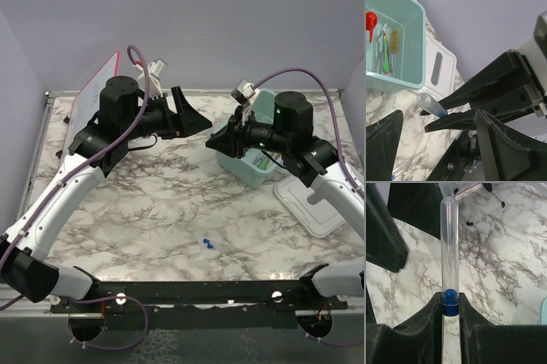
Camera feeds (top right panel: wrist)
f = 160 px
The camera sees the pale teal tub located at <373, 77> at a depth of 0.341m.
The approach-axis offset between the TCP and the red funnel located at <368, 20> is 0.284m.
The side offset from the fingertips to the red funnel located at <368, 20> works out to 0.172m to the left.
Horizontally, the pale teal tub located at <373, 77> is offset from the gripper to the left.
